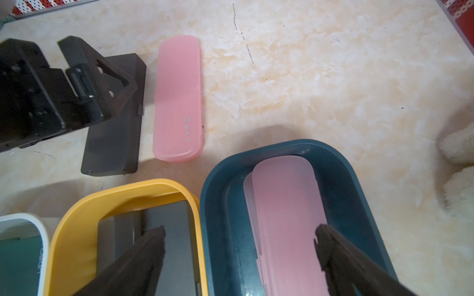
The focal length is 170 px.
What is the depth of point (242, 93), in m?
0.29
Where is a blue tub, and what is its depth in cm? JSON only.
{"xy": [227, 237], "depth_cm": 22.0}
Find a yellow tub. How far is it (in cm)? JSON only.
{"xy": [73, 249], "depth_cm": 19.3}
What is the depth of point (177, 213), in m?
0.21
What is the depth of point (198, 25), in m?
0.34
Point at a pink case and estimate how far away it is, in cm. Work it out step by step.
Location: (178, 119)
Edge pixels: (154, 98), (201, 98)
Span in the image = 201 - 154 = 47 px
Real span: about 8.1 cm
Depth = focal length * real span / span in the image = 170 * 8.1 / 47 = 29.3 cm
